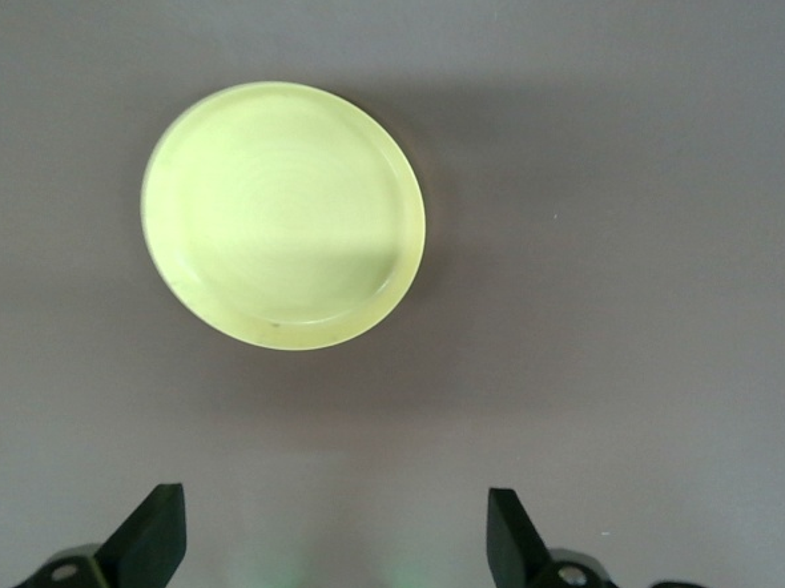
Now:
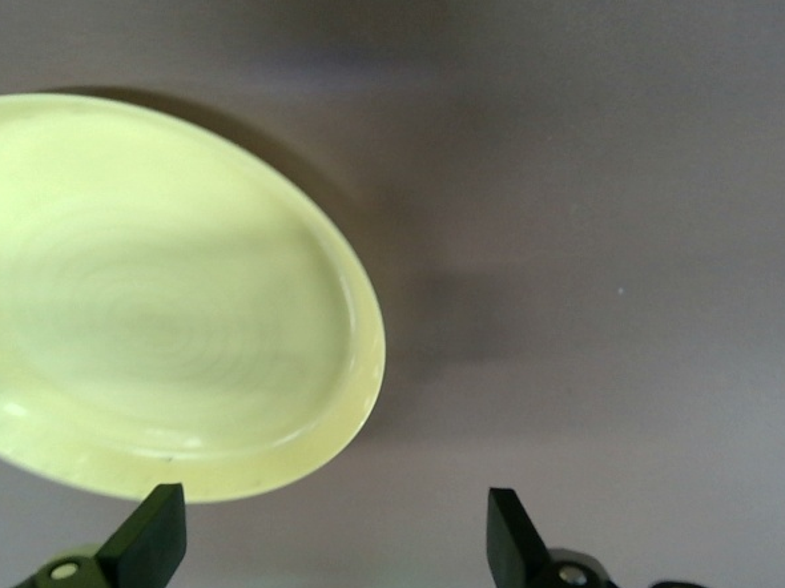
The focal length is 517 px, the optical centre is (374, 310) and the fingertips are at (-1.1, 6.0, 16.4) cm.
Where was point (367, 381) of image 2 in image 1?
[403, 279]
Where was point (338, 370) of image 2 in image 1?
[388, 269]
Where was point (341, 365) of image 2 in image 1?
[390, 266]
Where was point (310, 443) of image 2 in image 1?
[366, 313]
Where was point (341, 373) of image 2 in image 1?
[390, 274]
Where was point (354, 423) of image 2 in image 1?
[391, 303]
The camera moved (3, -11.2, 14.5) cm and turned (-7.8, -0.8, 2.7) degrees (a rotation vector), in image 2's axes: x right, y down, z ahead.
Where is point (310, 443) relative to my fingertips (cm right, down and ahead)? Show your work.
Match in image 1: (366, 313)
Lens distortion: small
With the camera's turn undone = (366, 313) rotated by (7.8, 0.8, -2.7) degrees = (372, 242)
Disparity in y = 242 - 443 = -201 px
Pixels from centre = 242 - 310 = -68 px
Depth = (focal length * move down - pixels from centre * move ahead) / disparity = (517 * (-11.2) - (-68) * 14.5) / (-201) = (-5790.4 - (-986)) / (-201) = -4804.4 / (-201) = 23.9 cm
Right of the camera = (x - centre x) * depth / focal length = (310 - 374) * 23.9 / 517 = -3.0 cm
Down from the camera = (y - centre y) * depth / focal length = (443 - 310) * 23.9 / 517 = 6.1 cm
From the fingertips = (right, down, depth) - fingertips = (-3.0, 6.1, 23.9) - (-1.1, 6.0, 16.4) = (-1.9, 0.1, 7.5) cm
Would the fingertips close on that exact spot? no
